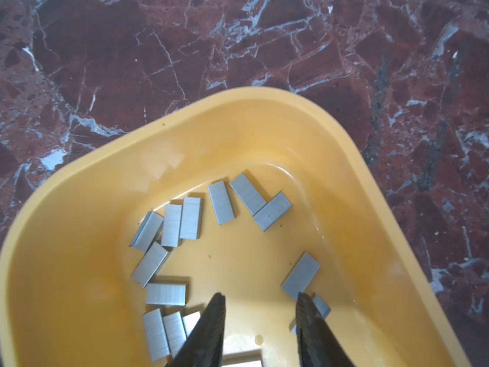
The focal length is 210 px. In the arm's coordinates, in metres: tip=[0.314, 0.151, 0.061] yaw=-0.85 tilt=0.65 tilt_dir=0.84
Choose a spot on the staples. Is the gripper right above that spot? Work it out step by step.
Staples: pixel (166, 294)
Going straight down, the gripper lands at: (262, 277)
Error right in the image ≈ -0.063 m
Error up in the image ≈ -0.010 m
Image right, in the arm's axes = (cos(yaw), sin(yaw)) = (cos(-0.85), sin(-0.85)) = (0.660, -0.751)
Image up, in the arm's axes = (-sin(yaw), cos(yaw)) = (0.751, 0.660)
Move = error right × image right + error up × image up = -0.063 × (0.660, -0.751) + (-0.010) × (0.751, 0.660) = (-0.049, 0.041) m
Target = tip + move = (0.314, 0.151) + (-0.049, 0.041) = (0.265, 0.192) m
Length of the move = √((-0.049)² + 0.041²) = 0.064 m
Lined up (within 0.02 m)? 0.064 ≥ 0.02, so no
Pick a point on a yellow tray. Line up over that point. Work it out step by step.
Yellow tray: pixel (67, 206)
Going straight down, the gripper lands at: (262, 277)
Error right in the image ≈ -0.091 m
Error up in the image ≈ 0.042 m
Image right, in the arm's axes = (cos(yaw), sin(yaw)) = (cos(-0.85), sin(-0.85)) = (0.660, -0.751)
Image up, in the arm's axes = (-sin(yaw), cos(yaw)) = (0.751, 0.660)
Move = error right × image right + error up × image up = -0.091 × (0.660, -0.751) + 0.042 × (0.751, 0.660) = (-0.029, 0.096) m
Target = tip + move = (0.314, 0.151) + (-0.029, 0.096) = (0.285, 0.247) m
Length of the move = √((-0.029)² + 0.096²) = 0.100 m
Lined up before moving (within 0.02 m)? 0.100 ≥ 0.02, so no
